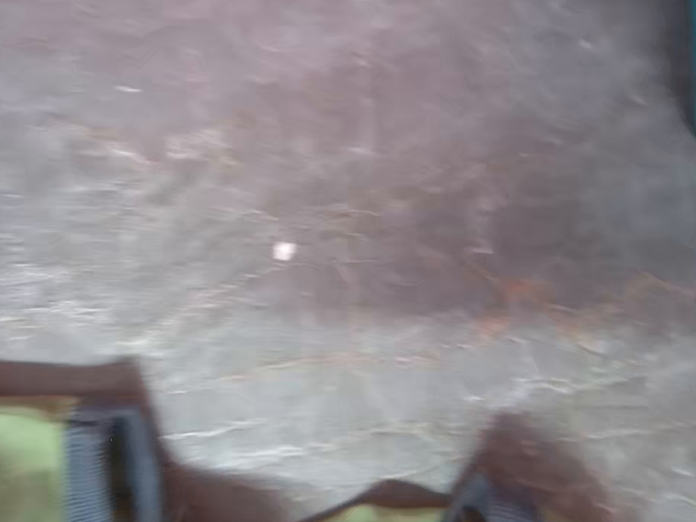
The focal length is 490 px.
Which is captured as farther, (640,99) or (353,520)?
(640,99)

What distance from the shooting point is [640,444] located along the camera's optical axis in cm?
19.1

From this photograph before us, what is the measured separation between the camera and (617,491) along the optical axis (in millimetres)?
189

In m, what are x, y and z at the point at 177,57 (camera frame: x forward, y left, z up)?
(0.213, 0.077, 0.085)

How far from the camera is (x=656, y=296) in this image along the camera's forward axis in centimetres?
19.8

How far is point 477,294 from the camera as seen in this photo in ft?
0.653

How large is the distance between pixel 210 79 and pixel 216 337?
10.6 centimetres

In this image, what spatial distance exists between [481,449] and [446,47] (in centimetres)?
15.6

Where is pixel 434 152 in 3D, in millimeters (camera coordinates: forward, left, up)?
(207, -35, 42)

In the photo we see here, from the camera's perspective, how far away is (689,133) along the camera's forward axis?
0.678ft

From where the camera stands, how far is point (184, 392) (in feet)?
0.637

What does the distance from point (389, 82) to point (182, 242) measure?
0.109 meters

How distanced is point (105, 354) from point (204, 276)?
0.167 feet

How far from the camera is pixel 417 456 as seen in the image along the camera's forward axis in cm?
19.1

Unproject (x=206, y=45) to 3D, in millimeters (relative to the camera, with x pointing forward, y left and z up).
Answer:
(214, 64, 90)

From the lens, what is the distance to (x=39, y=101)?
21.1 centimetres

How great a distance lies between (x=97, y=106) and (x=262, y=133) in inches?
3.00

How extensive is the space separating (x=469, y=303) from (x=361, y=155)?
72mm

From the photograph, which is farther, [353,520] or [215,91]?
[215,91]

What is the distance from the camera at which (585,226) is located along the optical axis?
20.2 cm

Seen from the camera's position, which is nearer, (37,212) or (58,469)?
(58,469)
